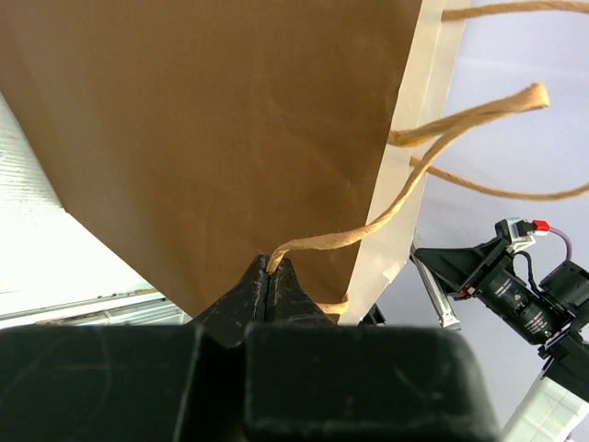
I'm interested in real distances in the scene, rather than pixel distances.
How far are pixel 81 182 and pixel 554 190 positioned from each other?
0.81 m

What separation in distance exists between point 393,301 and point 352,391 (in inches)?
37.48

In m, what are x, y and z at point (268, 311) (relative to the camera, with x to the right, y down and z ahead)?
(-0.005, 0.022, 0.093)

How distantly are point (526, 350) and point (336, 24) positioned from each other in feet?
2.77

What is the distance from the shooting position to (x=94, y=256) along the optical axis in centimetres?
36.4

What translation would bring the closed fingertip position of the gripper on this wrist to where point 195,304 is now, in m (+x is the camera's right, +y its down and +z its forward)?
(-0.050, 0.031, 0.068)

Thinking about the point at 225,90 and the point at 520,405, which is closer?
the point at 225,90

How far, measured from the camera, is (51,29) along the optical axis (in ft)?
0.65

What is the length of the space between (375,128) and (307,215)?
4.5 centimetres

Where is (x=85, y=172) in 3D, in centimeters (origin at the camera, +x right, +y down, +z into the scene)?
(-13.9, -3.6, 24.7)

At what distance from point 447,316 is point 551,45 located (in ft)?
1.93

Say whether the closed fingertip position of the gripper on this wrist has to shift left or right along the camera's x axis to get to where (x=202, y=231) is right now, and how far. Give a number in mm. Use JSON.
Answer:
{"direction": "left", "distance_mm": 38}

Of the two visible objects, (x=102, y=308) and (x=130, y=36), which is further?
(x=102, y=308)

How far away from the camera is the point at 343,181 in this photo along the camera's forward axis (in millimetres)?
134

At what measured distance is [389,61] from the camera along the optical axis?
10.9 centimetres

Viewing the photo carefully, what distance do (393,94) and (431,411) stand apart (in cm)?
10.2

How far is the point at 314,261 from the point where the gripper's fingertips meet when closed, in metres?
0.02

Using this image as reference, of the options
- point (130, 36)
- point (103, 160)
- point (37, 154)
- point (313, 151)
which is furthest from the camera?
point (37, 154)

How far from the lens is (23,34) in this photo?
216 mm

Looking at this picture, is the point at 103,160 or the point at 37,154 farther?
the point at 37,154

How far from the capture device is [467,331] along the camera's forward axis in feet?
2.62

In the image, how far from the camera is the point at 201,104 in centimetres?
15.2

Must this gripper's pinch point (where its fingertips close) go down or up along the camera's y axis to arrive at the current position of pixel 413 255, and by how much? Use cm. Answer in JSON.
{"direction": "down", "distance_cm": 3.0}

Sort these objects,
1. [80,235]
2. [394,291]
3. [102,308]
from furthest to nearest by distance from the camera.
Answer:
[394,291] → [102,308] → [80,235]

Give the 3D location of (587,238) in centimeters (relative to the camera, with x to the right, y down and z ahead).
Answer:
(56.8, 2.6, 67.7)

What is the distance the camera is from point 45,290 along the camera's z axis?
0.34 m

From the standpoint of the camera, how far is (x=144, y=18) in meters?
0.15
